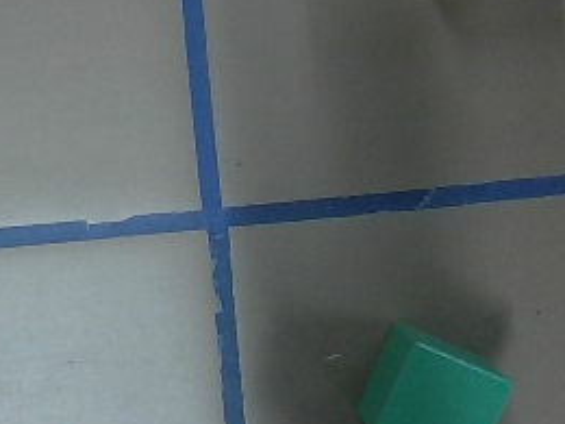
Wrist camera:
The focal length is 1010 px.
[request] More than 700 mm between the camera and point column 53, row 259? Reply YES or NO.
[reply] NO.
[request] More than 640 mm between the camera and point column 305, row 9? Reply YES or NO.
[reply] NO.
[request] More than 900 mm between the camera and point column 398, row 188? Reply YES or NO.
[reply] NO.
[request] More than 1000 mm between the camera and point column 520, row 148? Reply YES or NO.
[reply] NO.
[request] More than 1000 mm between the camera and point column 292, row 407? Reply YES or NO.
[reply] NO.
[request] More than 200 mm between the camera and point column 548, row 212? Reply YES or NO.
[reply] YES.
